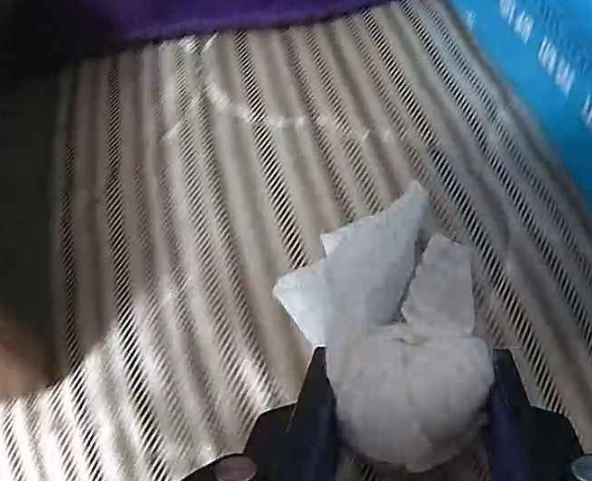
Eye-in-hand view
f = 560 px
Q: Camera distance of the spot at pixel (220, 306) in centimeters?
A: Around 14 cm
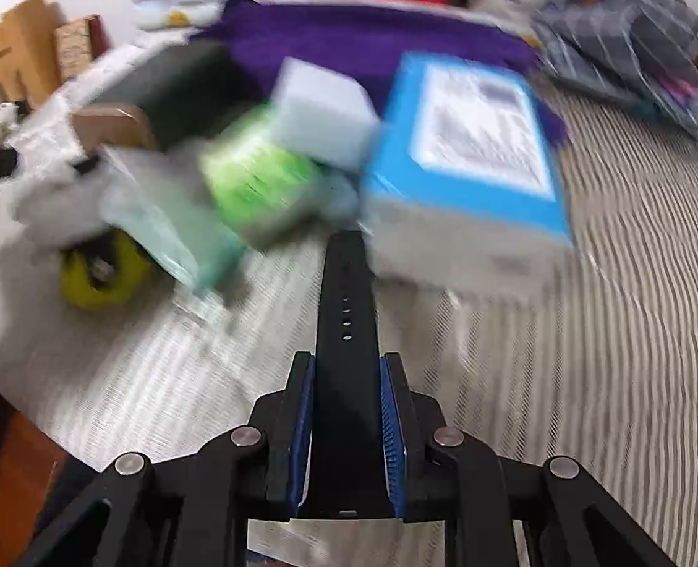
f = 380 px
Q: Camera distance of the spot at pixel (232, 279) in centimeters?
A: Around 20 cm
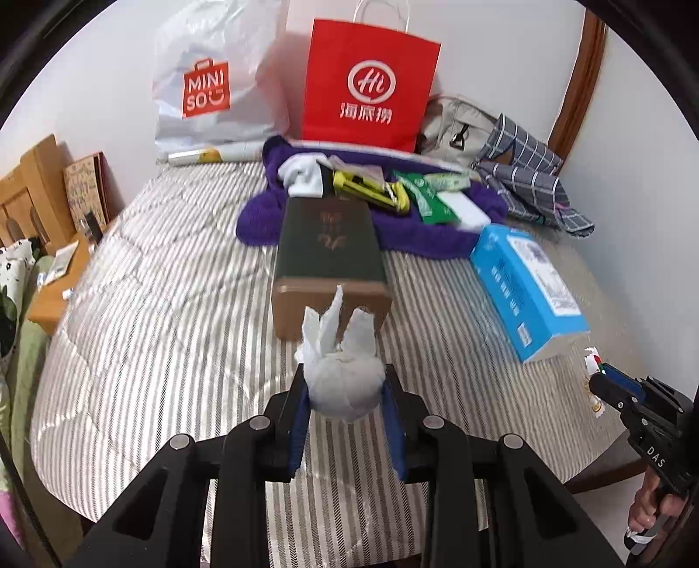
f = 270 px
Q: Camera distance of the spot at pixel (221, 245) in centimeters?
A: Around 27 cm
